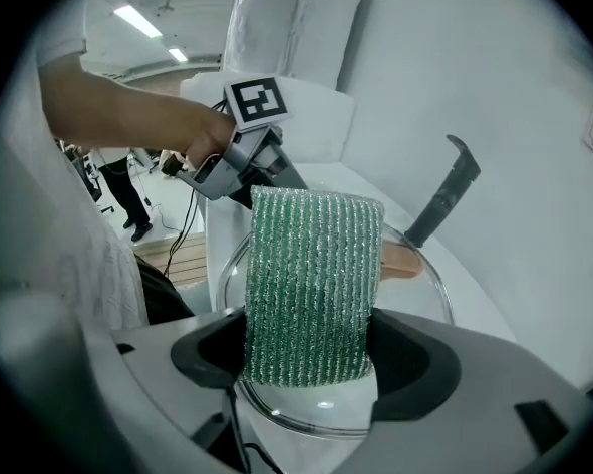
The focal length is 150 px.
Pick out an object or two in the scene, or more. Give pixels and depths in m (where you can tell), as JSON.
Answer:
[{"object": "sponge", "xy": [309, 288], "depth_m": 0.074}, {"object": "lid", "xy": [315, 407]}, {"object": "faucet", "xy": [443, 202], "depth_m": 0.176}]

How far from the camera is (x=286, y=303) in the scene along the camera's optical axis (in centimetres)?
7.3

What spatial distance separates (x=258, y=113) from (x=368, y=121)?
0.42 meters

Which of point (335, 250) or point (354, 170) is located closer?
point (335, 250)

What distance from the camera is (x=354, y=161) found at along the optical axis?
46.7cm

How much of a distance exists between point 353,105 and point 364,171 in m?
0.24

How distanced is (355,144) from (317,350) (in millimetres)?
563

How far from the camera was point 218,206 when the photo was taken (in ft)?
0.81

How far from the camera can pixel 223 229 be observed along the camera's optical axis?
213 millimetres

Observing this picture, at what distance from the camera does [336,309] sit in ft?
0.24

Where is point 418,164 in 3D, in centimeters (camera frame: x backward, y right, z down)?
(-27.9, 29.5, -17.6)

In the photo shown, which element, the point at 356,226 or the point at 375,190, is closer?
the point at 356,226

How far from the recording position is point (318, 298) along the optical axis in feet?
0.24

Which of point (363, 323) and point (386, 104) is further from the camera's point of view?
point (386, 104)

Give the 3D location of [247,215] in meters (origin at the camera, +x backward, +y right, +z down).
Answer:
(-0.240, -0.080, -0.034)

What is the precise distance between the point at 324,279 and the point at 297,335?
0.03 metres

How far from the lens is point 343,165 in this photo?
0.47 m

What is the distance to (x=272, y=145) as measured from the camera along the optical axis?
0.541ft
